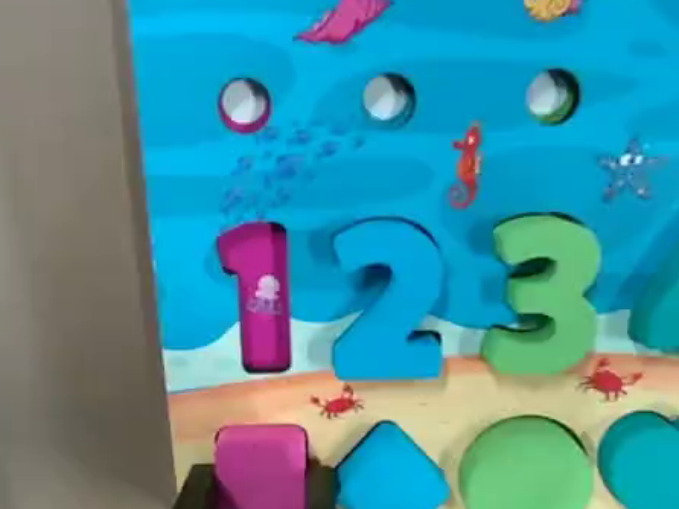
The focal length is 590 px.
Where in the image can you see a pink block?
(259, 486)

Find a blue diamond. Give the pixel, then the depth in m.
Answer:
(395,477), 0.160 m

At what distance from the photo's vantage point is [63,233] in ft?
0.49

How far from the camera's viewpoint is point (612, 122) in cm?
15.2

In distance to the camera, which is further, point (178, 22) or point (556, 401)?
point (556, 401)

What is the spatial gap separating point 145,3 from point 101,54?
0.64 inches

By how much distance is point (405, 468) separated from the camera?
160 millimetres

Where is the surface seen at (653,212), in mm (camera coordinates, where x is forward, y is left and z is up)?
(157, -79, 10)

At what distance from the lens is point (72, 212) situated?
0.486 ft

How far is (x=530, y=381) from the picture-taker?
16.3 centimetres

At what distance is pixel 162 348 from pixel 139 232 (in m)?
0.03

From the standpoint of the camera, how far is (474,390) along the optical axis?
16.2 centimetres

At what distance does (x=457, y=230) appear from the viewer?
0.15 m

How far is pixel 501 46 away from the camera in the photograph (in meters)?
0.15

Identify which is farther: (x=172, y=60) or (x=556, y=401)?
(x=556, y=401)

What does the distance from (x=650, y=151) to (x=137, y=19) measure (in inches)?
5.04

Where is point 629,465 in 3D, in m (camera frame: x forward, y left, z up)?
(0.163, -0.080, -0.058)
